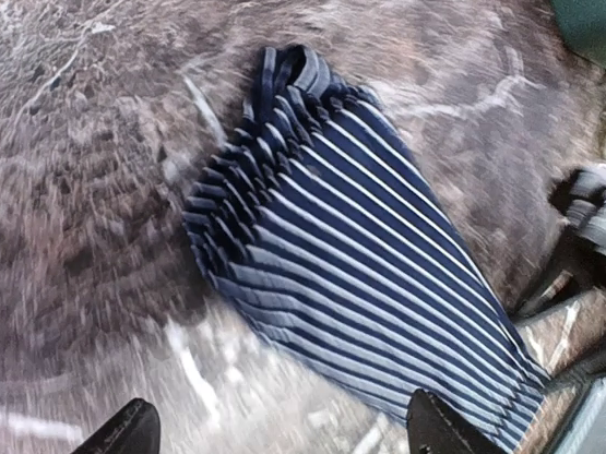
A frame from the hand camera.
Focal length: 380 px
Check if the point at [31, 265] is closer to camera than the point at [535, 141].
yes
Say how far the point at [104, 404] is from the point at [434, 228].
15.7 centimetres
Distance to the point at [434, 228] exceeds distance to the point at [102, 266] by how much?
4.7 centimetres
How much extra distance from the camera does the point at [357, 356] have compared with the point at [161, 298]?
2.6 centimetres
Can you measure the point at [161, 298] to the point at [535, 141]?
27.2 centimetres
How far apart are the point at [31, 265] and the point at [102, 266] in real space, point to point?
2.7 centimetres
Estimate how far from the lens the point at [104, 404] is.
11.7 centimetres
